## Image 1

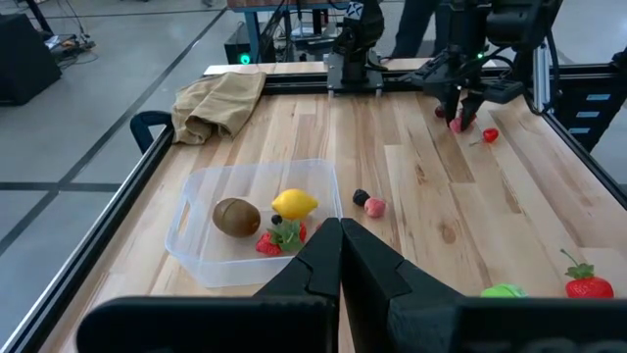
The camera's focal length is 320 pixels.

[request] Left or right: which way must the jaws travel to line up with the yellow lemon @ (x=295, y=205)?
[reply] left
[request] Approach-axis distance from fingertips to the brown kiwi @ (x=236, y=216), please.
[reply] 279 millimeters
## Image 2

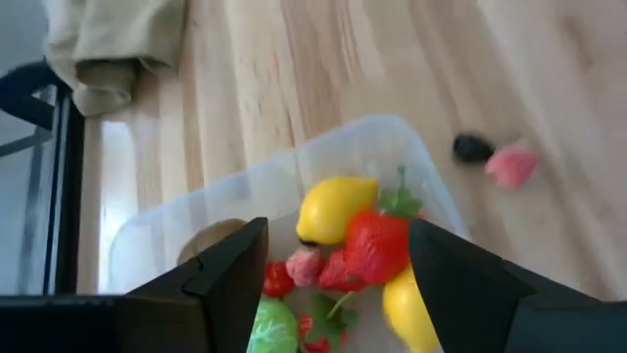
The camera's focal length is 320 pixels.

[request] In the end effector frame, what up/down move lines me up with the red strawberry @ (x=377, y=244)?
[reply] 43 millimeters down
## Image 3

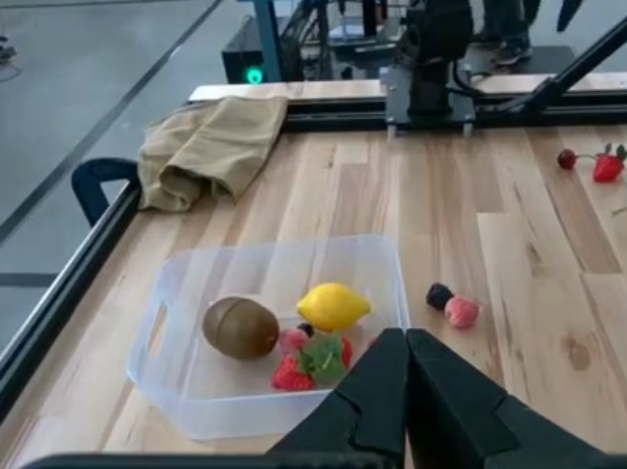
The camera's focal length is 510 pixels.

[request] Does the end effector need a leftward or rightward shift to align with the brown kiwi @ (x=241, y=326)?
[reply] left
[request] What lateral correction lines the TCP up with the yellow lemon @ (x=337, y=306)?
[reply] 36 millimeters left
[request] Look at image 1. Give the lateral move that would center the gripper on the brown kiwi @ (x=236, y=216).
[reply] 115 millimeters left
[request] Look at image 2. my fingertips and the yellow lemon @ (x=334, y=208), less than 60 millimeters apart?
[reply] no
